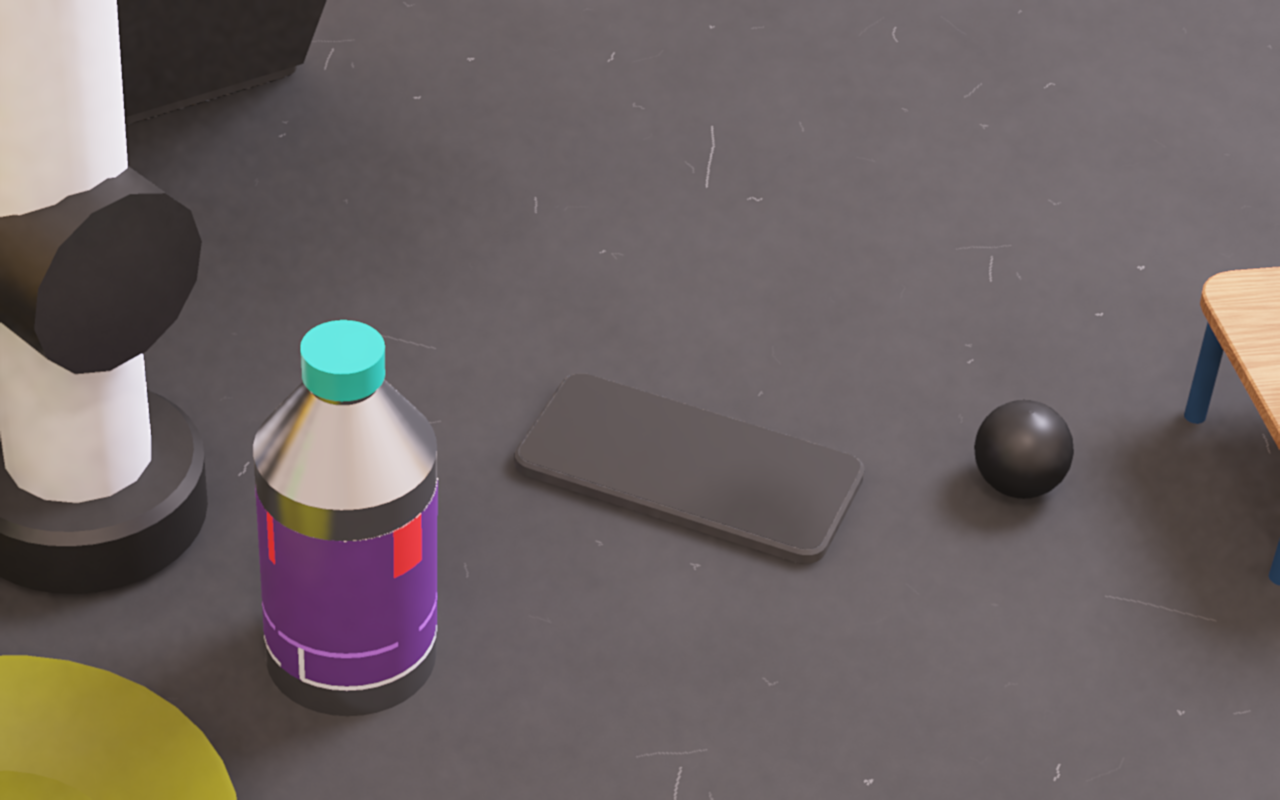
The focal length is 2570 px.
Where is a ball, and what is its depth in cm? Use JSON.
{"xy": [1024, 449], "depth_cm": 109.5}
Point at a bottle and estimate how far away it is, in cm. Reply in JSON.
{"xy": [347, 531], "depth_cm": 94.2}
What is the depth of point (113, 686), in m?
0.982
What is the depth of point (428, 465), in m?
0.953
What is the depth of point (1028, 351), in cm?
120.1
